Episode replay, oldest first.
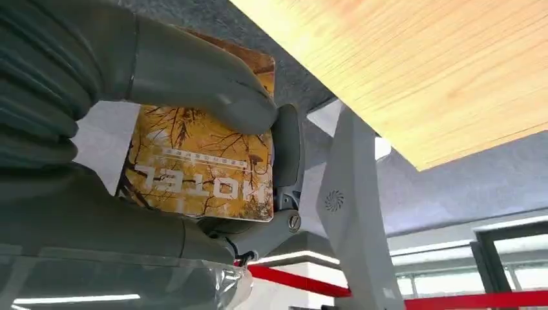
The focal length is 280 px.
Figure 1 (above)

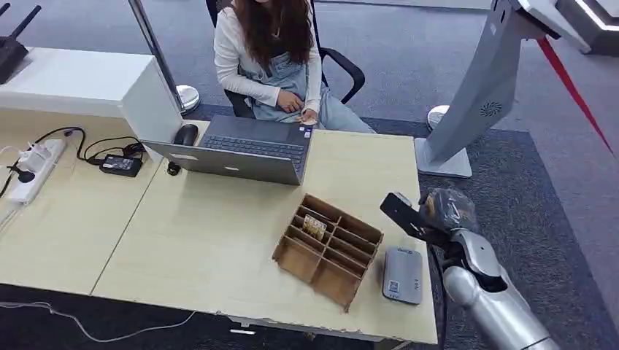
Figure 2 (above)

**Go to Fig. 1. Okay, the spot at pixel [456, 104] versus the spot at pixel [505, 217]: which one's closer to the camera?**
the spot at pixel [456, 104]

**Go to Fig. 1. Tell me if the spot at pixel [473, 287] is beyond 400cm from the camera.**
no

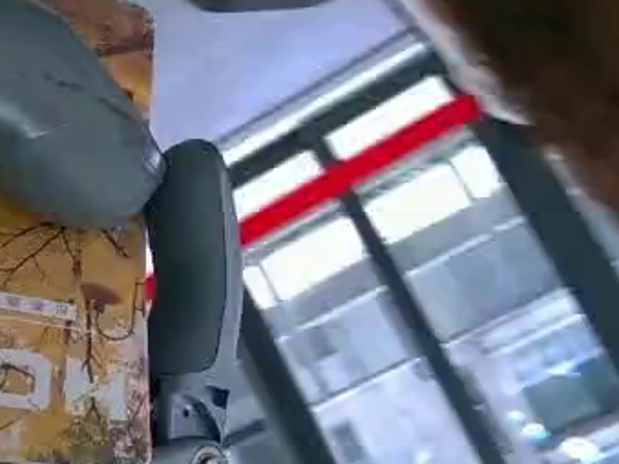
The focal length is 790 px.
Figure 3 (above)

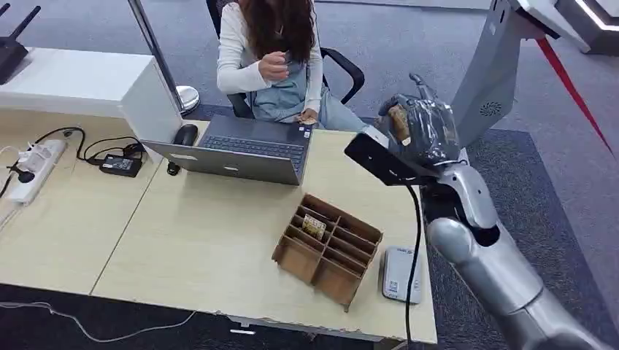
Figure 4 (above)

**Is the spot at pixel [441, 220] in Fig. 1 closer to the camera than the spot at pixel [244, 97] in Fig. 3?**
yes

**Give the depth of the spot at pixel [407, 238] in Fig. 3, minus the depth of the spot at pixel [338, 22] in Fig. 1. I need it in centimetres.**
331cm

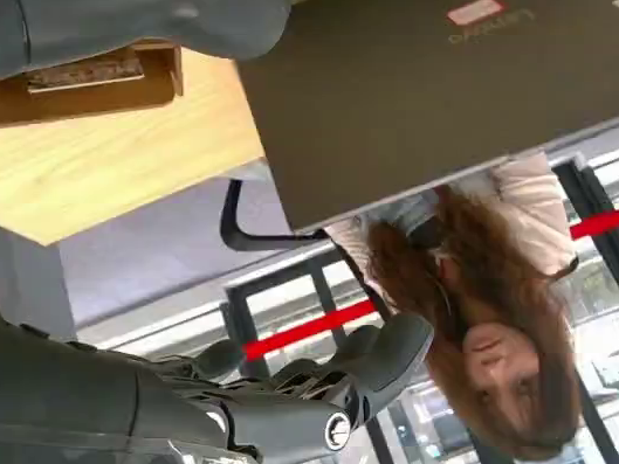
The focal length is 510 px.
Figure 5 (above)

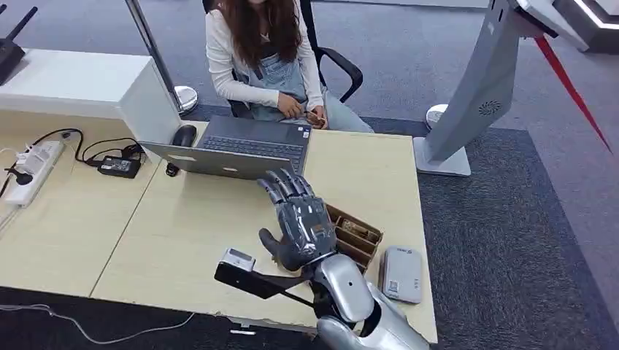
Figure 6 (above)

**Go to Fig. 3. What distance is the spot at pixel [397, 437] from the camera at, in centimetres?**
about 346cm

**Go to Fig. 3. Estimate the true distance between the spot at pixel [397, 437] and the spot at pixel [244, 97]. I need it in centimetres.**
about 157cm

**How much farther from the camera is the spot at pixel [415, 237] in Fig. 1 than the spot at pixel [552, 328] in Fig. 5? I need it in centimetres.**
229cm

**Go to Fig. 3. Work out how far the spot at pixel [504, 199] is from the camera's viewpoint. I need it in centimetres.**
about 351cm

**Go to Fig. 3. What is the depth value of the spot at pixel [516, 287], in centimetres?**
about 345cm

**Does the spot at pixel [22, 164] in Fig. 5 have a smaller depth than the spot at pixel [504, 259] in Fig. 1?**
yes

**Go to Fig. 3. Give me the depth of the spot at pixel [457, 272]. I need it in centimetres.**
about 350cm

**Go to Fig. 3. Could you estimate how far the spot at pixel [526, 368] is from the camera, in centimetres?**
about 340cm

